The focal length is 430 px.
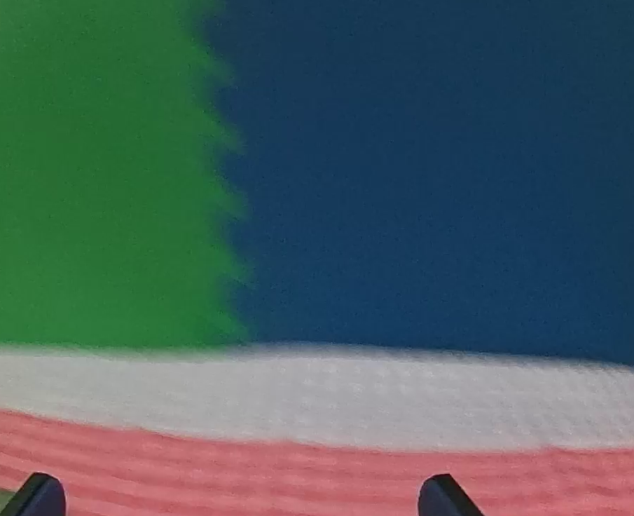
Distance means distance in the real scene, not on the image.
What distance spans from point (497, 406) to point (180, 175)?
15.73 inches

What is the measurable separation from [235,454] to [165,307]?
237 millimetres

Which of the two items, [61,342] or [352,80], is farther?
[61,342]

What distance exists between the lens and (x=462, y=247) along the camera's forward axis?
455mm

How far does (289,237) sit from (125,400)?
23.8 cm

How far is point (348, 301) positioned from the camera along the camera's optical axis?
1.555 ft

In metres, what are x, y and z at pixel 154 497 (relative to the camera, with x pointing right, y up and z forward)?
(-0.109, -0.163, 0.250)

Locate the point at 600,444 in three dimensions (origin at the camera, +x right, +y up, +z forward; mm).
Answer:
(269, -148, 309)

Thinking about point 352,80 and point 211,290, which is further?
point 211,290

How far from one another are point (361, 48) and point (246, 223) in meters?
0.226

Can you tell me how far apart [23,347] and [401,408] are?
0.475 m

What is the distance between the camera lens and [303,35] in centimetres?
40.8

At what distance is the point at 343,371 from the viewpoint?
0.420 meters

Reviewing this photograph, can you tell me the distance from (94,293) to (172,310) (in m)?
0.105

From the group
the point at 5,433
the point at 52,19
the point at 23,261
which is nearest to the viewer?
the point at 5,433

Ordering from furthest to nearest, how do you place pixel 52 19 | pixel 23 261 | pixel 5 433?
1. pixel 23 261
2. pixel 52 19
3. pixel 5 433

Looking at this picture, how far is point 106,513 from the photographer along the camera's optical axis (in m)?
0.228

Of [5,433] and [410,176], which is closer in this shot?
[5,433]

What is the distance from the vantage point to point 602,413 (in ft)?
1.164

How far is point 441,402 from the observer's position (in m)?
0.374

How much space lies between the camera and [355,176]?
17.61 inches

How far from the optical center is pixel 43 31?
1.308ft

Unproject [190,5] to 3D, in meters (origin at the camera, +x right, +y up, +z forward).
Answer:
(-0.118, 0.279, 0.397)
